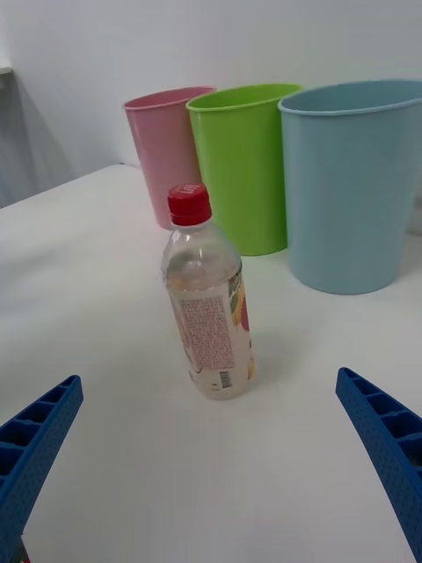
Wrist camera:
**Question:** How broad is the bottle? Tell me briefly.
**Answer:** Probably around 62 mm.

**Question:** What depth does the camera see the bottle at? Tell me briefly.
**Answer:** 269 mm from the camera.

